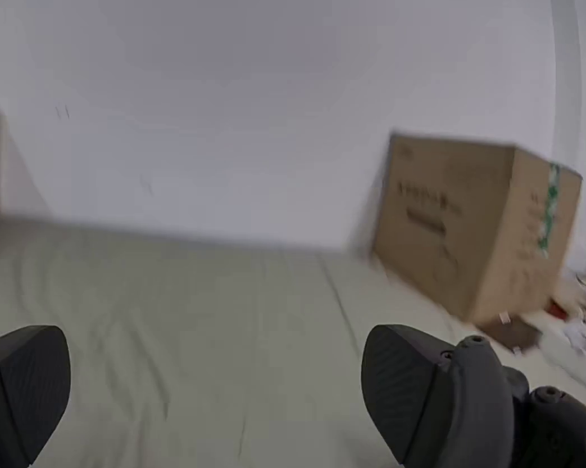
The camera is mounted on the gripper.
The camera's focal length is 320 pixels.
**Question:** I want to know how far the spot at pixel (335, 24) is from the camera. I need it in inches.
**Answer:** 41.9 inches

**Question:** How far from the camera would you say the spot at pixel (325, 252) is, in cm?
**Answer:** 131.6 centimetres

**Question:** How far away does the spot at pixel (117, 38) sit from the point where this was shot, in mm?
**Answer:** 824 millimetres

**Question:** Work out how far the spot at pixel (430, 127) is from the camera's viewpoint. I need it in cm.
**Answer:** 132.5 centimetres

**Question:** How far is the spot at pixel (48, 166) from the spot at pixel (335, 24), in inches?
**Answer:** 47.9 inches

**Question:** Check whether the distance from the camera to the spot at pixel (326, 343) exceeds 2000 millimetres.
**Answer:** No

